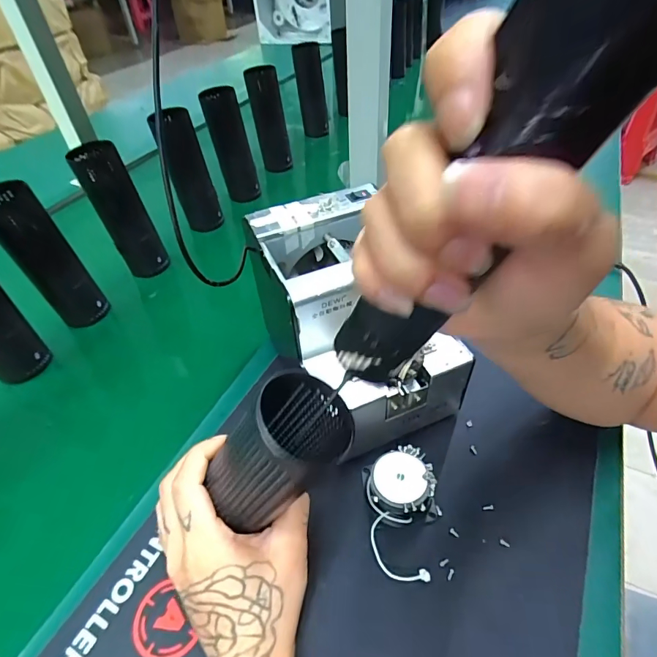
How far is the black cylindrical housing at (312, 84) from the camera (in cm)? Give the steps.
Opposite edges: (304, 42), (318, 137)
Real size ≈ 19.3 cm
Apparent size = √((318 − 304)² + (137 − 42)²) = 96 px
Focal length ≈ 420 px
Distance = focal length × real size ÷ apparent size = 420 × 19.3 ÷ 96 = 84.4 cm
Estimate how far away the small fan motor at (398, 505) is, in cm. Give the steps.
Opposite edges: (398, 446), (413, 582)
Real size ≈ 10.1 cm
Apparent size = √((413 − 398)² + (582 − 446)²) = 137 px
Distance = focal length × real size ÷ apparent size = 420 × 10.1 ÷ 137 = 31.0 cm
